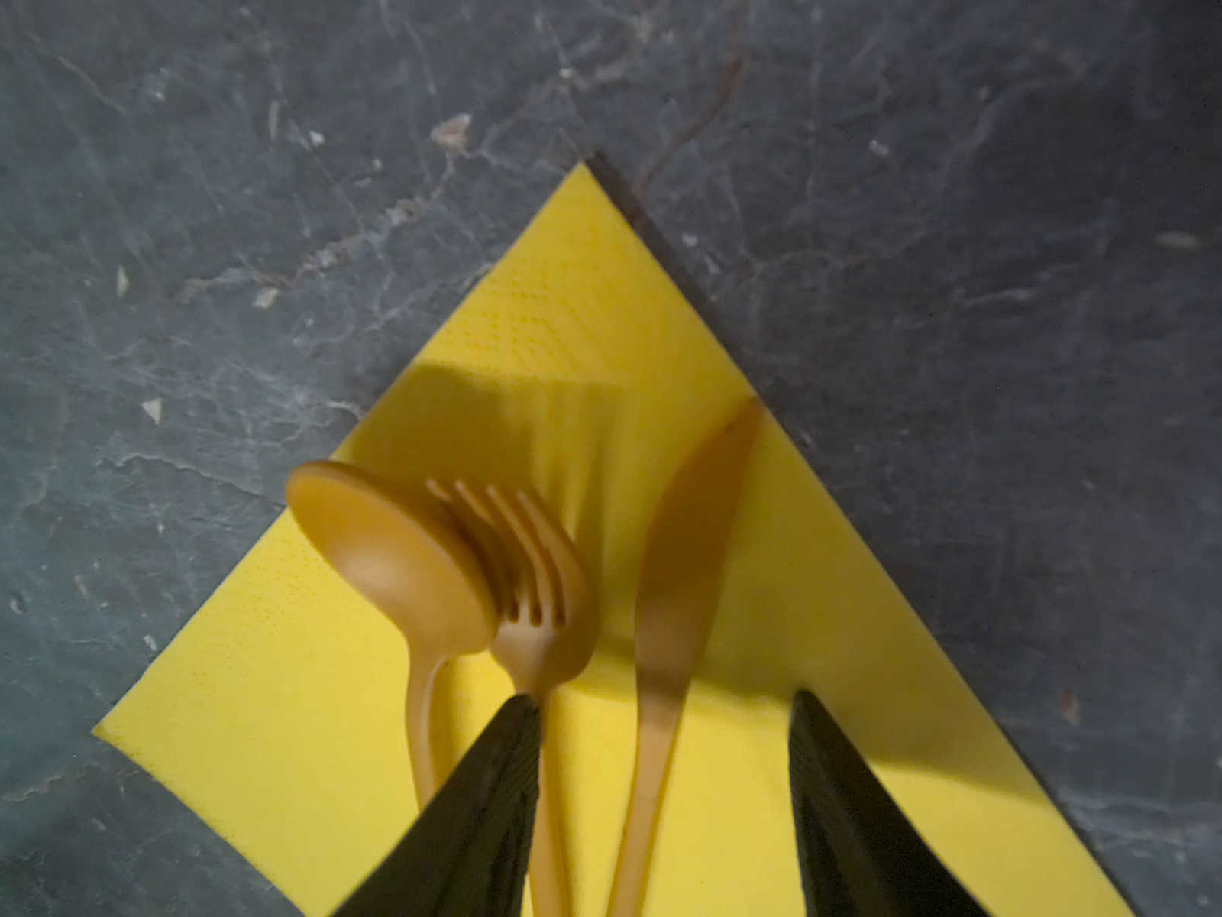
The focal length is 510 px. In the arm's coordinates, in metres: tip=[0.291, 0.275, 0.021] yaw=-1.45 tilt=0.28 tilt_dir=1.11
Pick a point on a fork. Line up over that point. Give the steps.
Fork: pixel (541, 647)
Spot straight below the gripper: (663, 710)
Error right in the picture ≈ -0.020 m
Error up in the picture ≈ 0.016 m
Picture right, in the arm's axes = (cos(yaw), sin(yaw)) = (cos(-1.45), sin(-1.45)) = (0.121, -0.993)
Picture up, in the arm's axes = (-sin(yaw), cos(yaw)) = (0.993, 0.121)
Move = error right × picture right + error up × picture up = -0.020 × (0.121, -0.993) + 0.016 × (0.993, 0.121) = (0.013, 0.022) m
Target = tip + move = (0.291, 0.275) + (0.013, 0.022) = (0.304, 0.297) m
Length of the move = √(0.013² + 0.022²) = 0.026 m
Lined up to begin with (within 0.02 m)? 0.026 ≥ 0.02, so no
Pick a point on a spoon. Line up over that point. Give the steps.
Spoon: pixel (389, 539)
Spot straight below the gripper: (663, 710)
Error right in the picture ≈ -0.044 m
Error up in the picture ≈ 0.036 m
Picture right, in the arm's axes = (cos(yaw), sin(yaw)) = (cos(-1.45), sin(-1.45)) = (0.121, -0.993)
Picture up, in the arm's axes = (-sin(yaw), cos(yaw)) = (0.993, 0.121)
Move = error right × picture right + error up × picture up = -0.044 × (0.121, -0.993) + 0.036 × (0.993, 0.121) = (0.030, 0.048) m
Target = tip + move = (0.291, 0.275) + (0.030, 0.048) = (0.321, 0.323) m
Length of the move = √(0.030² + 0.048²) = 0.057 m
Lined up to begin with (within 0.02 m)? 0.057 ≥ 0.02, so no
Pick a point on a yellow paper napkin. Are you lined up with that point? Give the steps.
Yellow paper napkin: pixel (572, 380)
Spot straight below the gripper: (663, 710)
Error right in the picture ≈ -0.015 m
Error up in the picture ≈ 0.059 m
Picture right, in the arm's axes = (cos(yaw), sin(yaw)) = (cos(-1.45), sin(-1.45)) = (0.121, -0.993)
Picture up, in the arm's axes = (-sin(yaw), cos(yaw)) = (0.993, 0.121)
Move = error right × picture right + error up × picture up = -0.015 × (0.121, -0.993) + 0.059 × (0.993, 0.121) = (0.057, 0.022) m
Target = tip + move = (0.291, 0.275) + (0.057, 0.022) = (0.348, 0.297) m
Length of the move = √(0.057² + 0.022²) = 0.061 m
Lined up (within 0.02 m)? 0.061 ≥ 0.02, so no
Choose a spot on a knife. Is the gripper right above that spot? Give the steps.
Knife: pixel (679, 587)
Spot straight below the gripper: (663, 710)
Error right in the picture ≈ 0.003 m
Error up in the picture ≈ 0.026 m
Picture right, in the arm's axes = (cos(yaw), sin(yaw)) = (cos(-1.45), sin(-1.45)) = (0.121, -0.993)
Picture up, in the arm's axes = (-sin(yaw), cos(yaw)) = (0.993, 0.121)
Move = error right × picture right + error up × picture up = 0.003 × (0.121, -0.993) + 0.026 × (0.993, 0.121) = (0.026, 0.000) m
Target = tip + move = (0.291, 0.275) + (0.026, 0.000) = (0.317, 0.275) m
Length of the move = √(0.026² + 0.000²) = 0.026 m
Lined up (within 0.02 m)? 0.026 ≥ 0.02, so no
